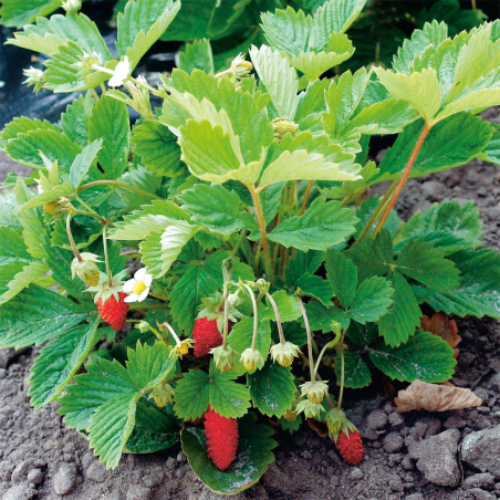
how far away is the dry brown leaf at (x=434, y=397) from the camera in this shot 30.0 centimetres.
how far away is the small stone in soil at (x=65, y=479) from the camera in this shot 29.7 centimetres.
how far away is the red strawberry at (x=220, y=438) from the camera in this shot 28.0 centimetres.
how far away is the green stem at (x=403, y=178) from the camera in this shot 28.5 centimetres.
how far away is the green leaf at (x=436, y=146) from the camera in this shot 29.5 centimetres.
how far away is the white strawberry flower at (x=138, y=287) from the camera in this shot 26.7 centimetres.
